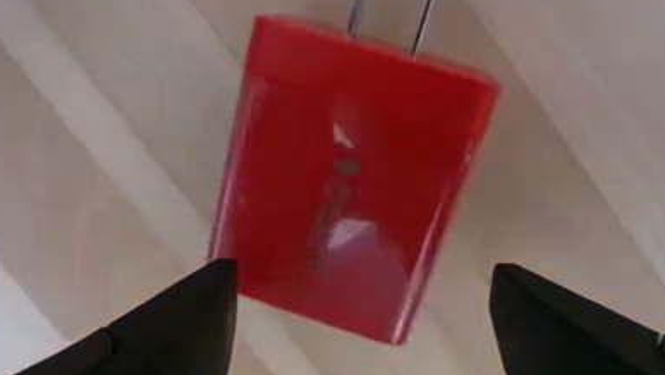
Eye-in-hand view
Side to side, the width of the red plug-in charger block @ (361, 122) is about 1.7 in.
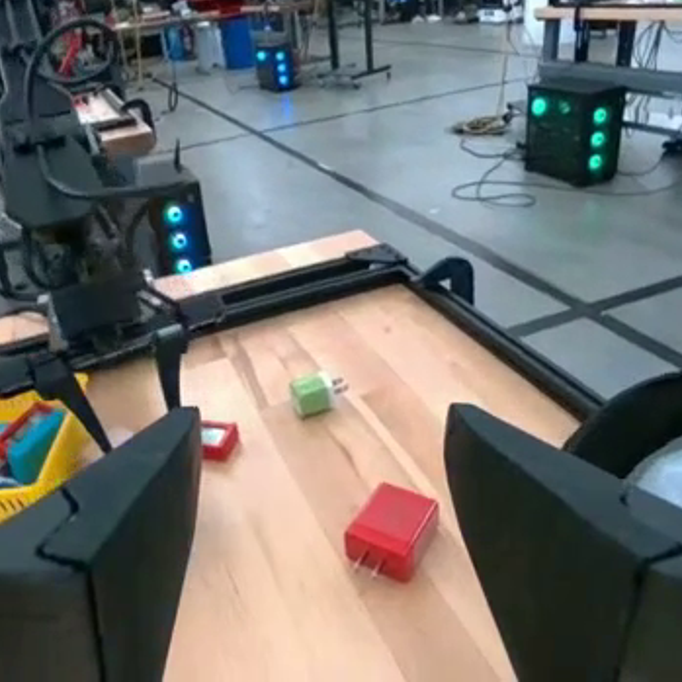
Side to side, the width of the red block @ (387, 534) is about 1.9 in.
